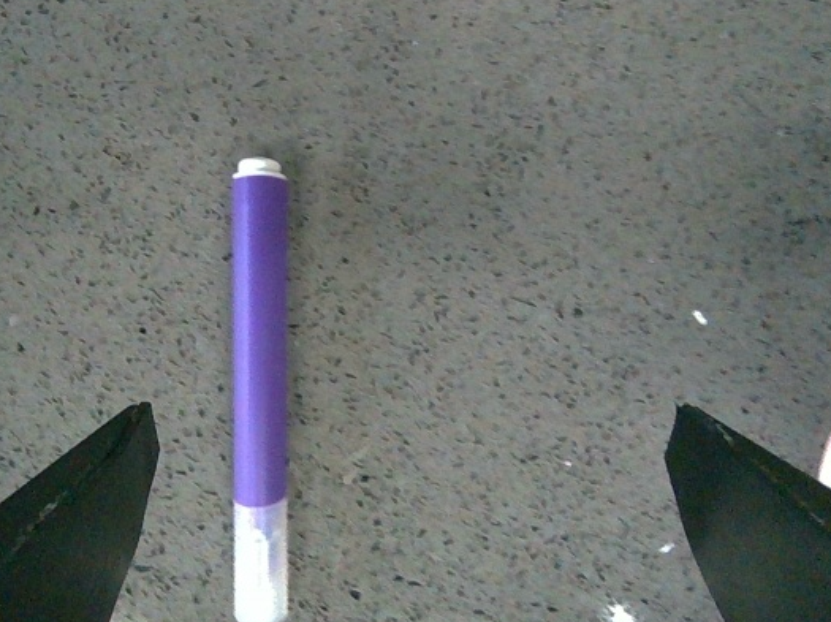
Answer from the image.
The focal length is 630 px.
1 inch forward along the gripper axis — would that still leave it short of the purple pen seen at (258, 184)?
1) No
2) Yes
2
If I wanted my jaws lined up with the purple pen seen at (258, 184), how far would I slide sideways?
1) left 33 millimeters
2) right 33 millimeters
1
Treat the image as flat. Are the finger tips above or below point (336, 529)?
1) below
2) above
2
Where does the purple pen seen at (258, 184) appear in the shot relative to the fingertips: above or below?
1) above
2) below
1
